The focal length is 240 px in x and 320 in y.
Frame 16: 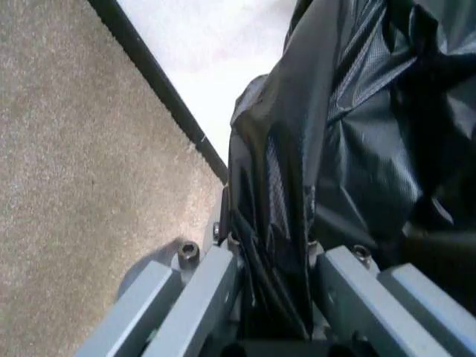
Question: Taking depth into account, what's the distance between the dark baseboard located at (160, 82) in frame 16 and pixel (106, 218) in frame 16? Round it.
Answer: around 24 cm

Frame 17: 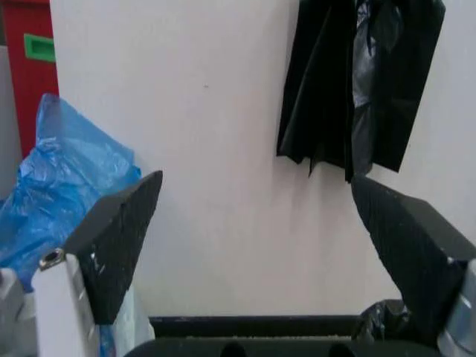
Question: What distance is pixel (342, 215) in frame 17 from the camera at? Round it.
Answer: around 61 cm

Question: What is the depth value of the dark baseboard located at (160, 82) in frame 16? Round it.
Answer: around 52 cm

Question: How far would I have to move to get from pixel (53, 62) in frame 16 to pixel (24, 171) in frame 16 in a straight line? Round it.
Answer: around 13 cm

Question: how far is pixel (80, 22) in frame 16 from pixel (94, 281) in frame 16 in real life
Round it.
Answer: around 34 cm

